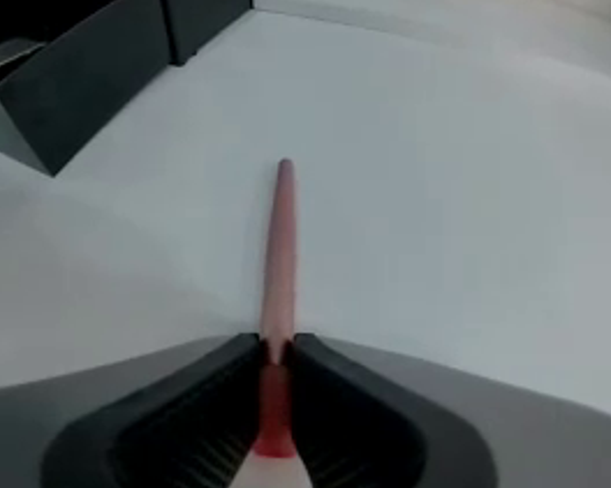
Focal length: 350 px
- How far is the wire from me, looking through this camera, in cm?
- No wire visible.
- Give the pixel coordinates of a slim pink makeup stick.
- (278, 239)
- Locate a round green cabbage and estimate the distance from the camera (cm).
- Not found.
